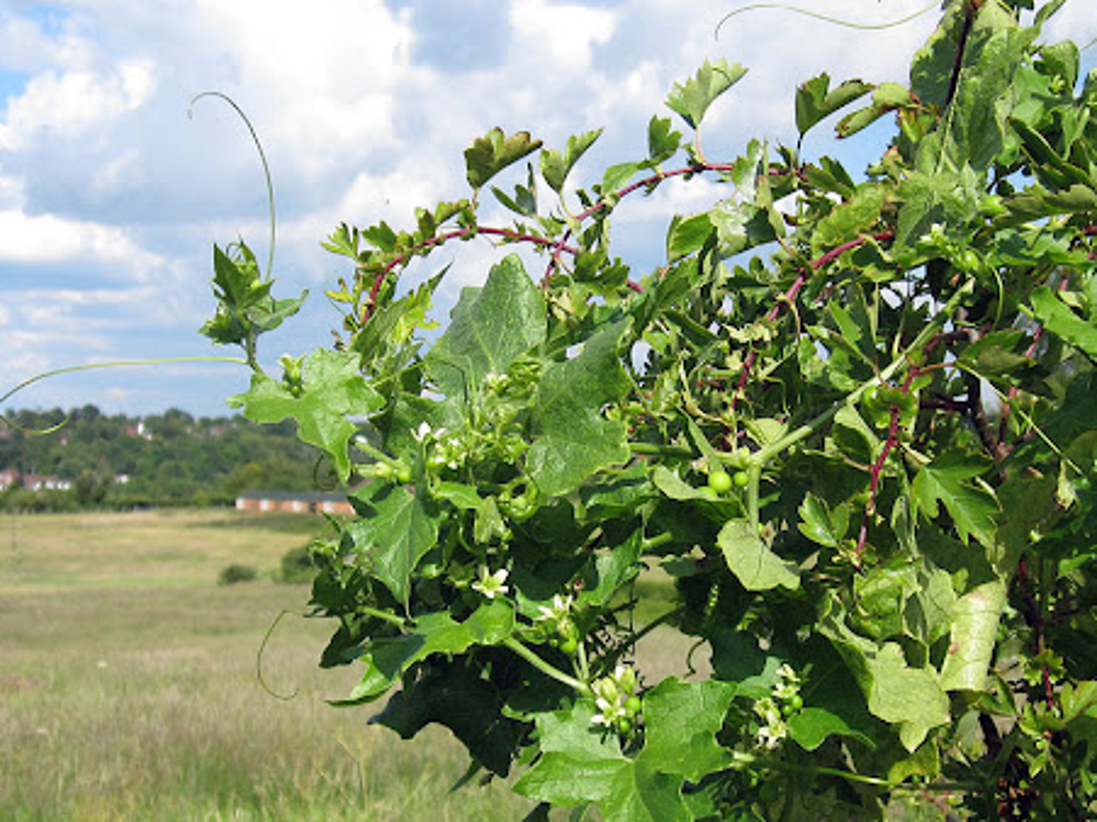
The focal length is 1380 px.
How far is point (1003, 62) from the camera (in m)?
0.704
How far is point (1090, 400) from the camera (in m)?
0.661
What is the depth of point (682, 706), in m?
0.597
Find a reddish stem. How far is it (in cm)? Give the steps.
Pixel: (533, 237)
Endpoints: (373, 285), (733, 164)
Apparent size = √((733 - 373)² + (285 - 164)²) = 380 px
True size ≈ 21.1 cm
Depth = focal length · true size / apparent size = 1380 · 21.1 / 380 = 76.6 cm
